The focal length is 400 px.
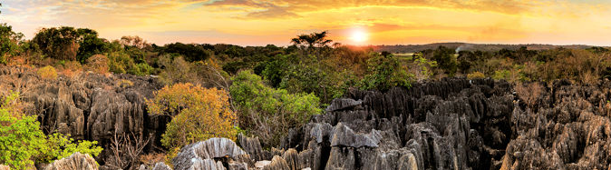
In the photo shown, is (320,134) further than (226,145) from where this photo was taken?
Yes

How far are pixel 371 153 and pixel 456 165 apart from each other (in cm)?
275

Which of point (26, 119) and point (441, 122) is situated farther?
point (441, 122)

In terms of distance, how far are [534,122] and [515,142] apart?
14.4ft

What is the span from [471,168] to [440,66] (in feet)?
207

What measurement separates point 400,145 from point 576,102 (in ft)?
40.2

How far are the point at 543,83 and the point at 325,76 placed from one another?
56.9 ft

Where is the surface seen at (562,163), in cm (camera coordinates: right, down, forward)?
(625, 191, 992)

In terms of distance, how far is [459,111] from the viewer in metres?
17.8

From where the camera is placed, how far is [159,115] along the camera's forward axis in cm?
1979

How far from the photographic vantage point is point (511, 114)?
18045 mm

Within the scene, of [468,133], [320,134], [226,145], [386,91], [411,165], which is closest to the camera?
[226,145]

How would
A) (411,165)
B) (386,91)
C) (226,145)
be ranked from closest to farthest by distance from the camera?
(226,145), (411,165), (386,91)

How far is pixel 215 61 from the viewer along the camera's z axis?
62114 millimetres

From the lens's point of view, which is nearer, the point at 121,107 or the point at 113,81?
the point at 121,107

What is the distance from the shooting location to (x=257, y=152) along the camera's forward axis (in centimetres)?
1064

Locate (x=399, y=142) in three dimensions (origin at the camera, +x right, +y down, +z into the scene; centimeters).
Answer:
(282, 174, 1207)

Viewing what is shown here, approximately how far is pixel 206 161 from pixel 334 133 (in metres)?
5.23

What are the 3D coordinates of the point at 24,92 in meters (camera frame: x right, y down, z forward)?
(-13.91, 0.36, 18.91)

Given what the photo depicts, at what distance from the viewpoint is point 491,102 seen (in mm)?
19522

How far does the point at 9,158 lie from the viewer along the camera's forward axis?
11.4 meters

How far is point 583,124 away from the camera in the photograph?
13142 mm

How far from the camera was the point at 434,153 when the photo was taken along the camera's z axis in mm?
11476
